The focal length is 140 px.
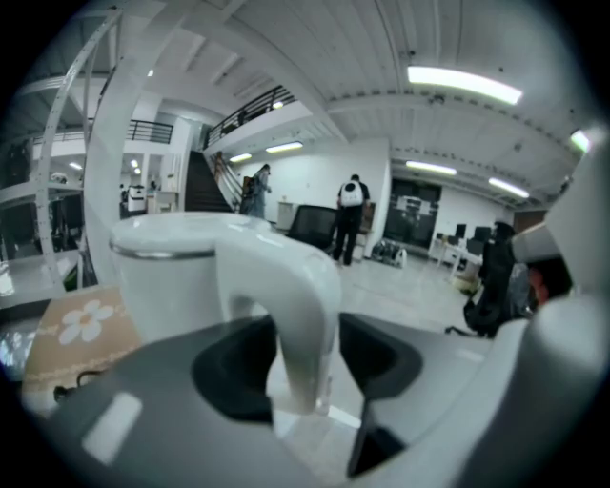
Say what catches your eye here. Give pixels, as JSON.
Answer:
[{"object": "handle", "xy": [295, 306]}]

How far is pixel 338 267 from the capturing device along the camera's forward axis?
2533 millimetres

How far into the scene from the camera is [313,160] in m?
3.524

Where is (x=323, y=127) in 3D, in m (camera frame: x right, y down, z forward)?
(0.402, -2.668, 2.733)

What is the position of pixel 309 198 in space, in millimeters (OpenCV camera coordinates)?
(90, -1216, 3736)

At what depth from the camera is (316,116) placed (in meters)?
2.059

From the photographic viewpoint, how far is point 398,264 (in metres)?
2.920

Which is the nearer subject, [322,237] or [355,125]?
[322,237]

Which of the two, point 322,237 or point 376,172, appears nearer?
point 322,237

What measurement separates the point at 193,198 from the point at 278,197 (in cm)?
233.6

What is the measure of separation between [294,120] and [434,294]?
13.139 ft

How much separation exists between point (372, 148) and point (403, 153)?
105.3 cm

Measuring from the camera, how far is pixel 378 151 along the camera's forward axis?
269.4 cm

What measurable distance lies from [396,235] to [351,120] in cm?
423.3

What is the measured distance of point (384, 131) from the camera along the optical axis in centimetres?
236.3

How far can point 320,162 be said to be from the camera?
3.424 metres

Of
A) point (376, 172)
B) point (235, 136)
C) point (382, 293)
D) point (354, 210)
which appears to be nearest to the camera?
point (382, 293)

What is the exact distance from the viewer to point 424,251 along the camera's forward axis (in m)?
4.412
